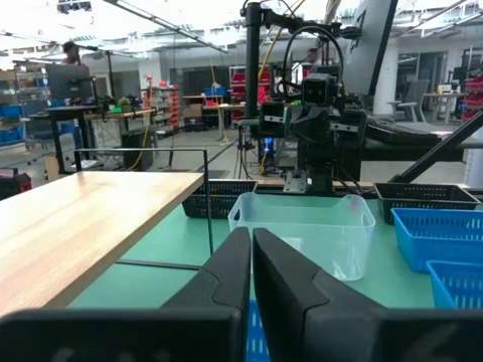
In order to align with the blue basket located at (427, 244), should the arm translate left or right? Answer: right
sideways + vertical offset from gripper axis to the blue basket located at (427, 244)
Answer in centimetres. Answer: 25.3 right and 16.0 down
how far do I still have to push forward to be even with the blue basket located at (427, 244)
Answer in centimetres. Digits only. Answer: 26.8
